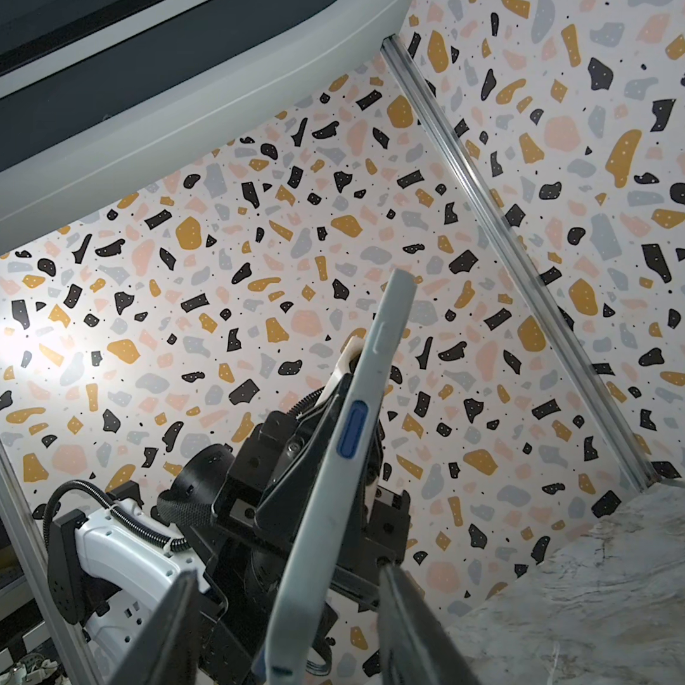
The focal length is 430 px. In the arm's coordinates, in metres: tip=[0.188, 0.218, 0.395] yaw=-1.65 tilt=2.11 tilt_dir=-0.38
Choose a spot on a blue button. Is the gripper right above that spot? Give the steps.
Blue button: at (356, 422)
Going straight down, the gripper lands: below the image
Gap right in the image: about 0.032 m
Gap up in the image: about 0.027 m
Image right, in the arm's axes = (cos(yaw), sin(yaw)) = (cos(-1.65), sin(-1.65)) = (-0.079, -0.997)
Image up, in the arm's axes = (-sin(yaw), cos(yaw)) = (0.997, -0.079)
Move = gap right * image right + gap up * image up = 0.032 * (-0.079, -0.997) + 0.027 * (0.997, -0.079) = (0.024, -0.034) m
Goal = tip + move = (0.188, 0.218) + (0.024, -0.034) = (0.212, 0.184) m
Length of the move = sqrt(0.024^2 + (-0.034)^2) = 0.042 m
Lined up (within 0.02 m)? 0.042 >= 0.02, so no
